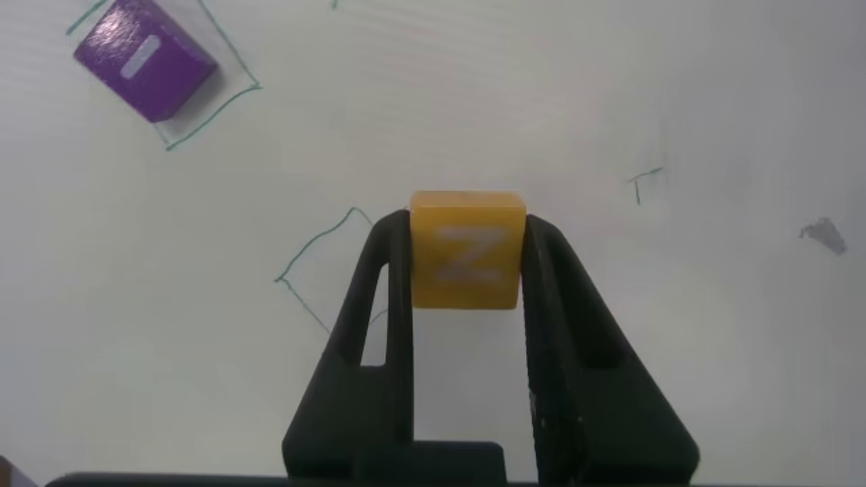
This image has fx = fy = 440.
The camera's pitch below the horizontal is 68 deg.
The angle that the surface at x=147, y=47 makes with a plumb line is 88 deg.
